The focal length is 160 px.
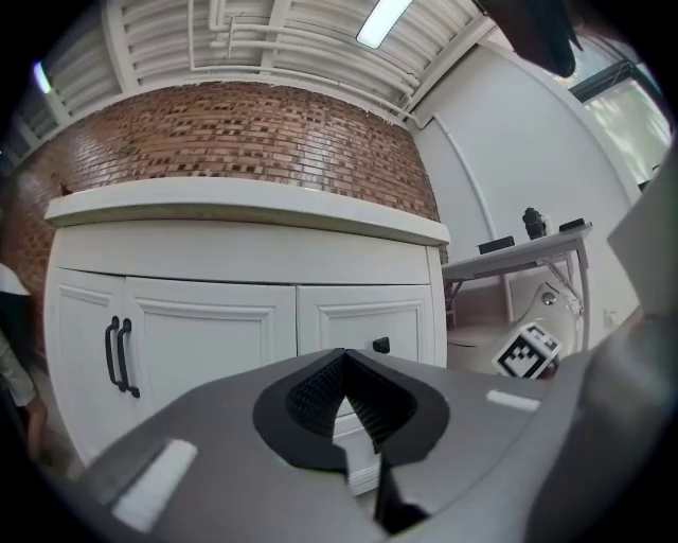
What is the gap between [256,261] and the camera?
20.4 cm

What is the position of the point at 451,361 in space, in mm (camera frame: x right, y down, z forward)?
(480, 388, 552)

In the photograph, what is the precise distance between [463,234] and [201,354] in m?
1.436

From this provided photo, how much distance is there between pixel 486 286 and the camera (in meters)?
0.801

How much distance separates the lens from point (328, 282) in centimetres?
23.9

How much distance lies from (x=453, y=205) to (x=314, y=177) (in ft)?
3.547

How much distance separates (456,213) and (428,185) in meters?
0.380

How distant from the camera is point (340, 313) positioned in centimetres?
23.6

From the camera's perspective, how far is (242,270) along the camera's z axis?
0.637ft

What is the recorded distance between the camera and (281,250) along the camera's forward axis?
0.219 meters

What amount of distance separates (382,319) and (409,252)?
0.491 ft

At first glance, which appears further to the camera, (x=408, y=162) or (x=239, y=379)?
(x=408, y=162)

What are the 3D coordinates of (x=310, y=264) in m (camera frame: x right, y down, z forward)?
(-0.043, -0.010, 0.233)

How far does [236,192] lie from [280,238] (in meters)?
0.085

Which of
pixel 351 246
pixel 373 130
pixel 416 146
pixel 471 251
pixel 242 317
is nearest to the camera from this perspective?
pixel 242 317

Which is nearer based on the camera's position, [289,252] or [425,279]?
[289,252]

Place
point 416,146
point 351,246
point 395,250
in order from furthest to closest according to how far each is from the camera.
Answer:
point 416,146 > point 395,250 > point 351,246

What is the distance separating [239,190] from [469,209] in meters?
1.389

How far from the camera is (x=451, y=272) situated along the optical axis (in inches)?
23.41

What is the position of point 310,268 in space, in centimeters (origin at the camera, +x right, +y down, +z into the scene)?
(-4.3, -0.3, 23.2)

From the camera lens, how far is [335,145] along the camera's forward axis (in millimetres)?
879

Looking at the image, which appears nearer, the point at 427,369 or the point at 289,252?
the point at 427,369

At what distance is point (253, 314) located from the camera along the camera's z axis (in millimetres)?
189
